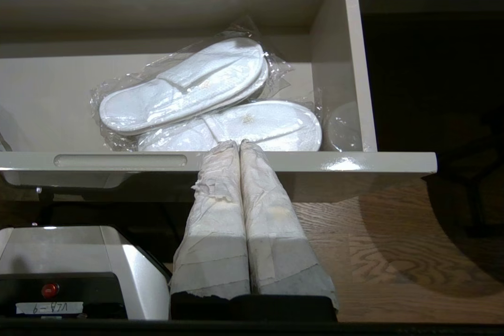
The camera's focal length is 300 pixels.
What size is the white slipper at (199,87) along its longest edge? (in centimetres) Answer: ~26.3 cm
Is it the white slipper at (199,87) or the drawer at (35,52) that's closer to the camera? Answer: the white slipper
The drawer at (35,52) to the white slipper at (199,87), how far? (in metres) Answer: ~0.320 m
